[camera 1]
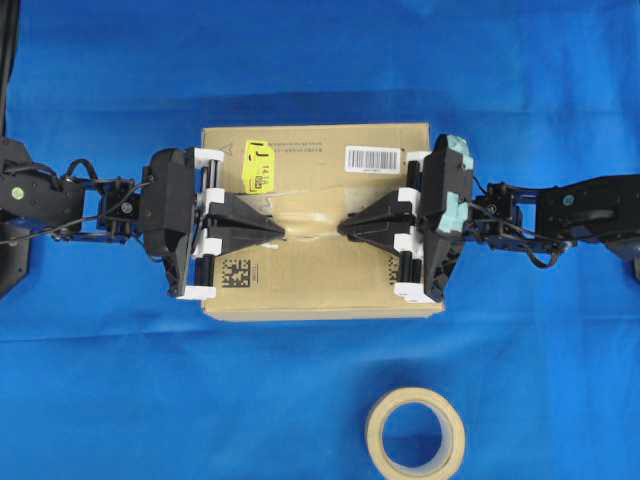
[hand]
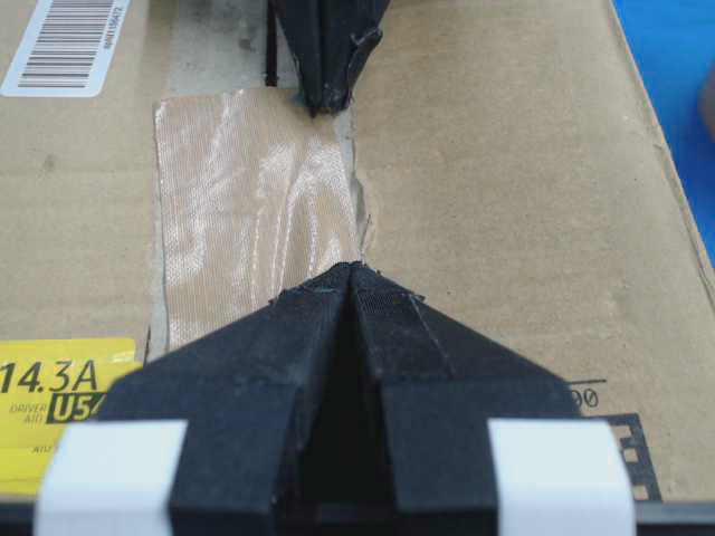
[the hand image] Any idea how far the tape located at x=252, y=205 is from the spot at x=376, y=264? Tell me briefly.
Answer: Best guess: 0.030 m.
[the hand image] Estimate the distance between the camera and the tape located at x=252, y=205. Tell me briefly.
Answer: 0.153 m, roughly.
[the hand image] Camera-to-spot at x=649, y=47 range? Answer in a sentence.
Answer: The spot at x=649, y=47 sits about 0.171 m away.
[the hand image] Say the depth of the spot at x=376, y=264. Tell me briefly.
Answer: Roughly 0.149 m from the viewpoint.
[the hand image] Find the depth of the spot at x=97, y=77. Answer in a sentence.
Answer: It's roughly 0.173 m from the lens.
